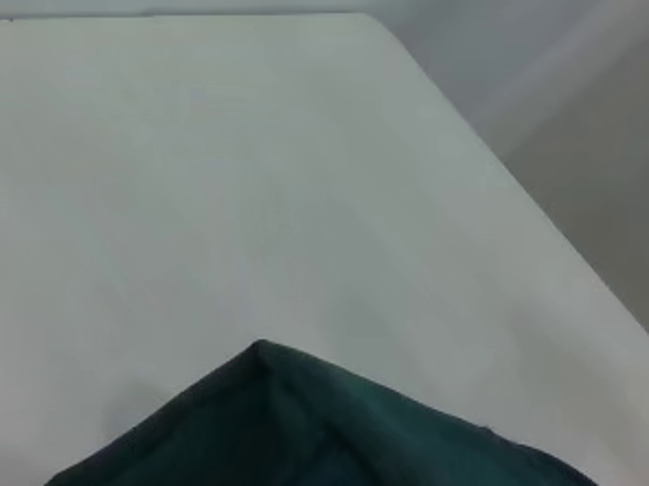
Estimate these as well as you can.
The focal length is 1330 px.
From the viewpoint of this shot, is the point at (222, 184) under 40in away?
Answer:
Yes.
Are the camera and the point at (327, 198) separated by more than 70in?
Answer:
No.
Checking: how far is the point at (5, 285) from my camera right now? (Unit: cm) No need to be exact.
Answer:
48cm, roughly.
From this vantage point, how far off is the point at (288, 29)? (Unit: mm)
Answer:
That's 787mm.
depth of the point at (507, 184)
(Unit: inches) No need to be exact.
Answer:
Roughly 34in from the viewpoint.
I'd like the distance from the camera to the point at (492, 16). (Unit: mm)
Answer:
Estimated at 1067mm.
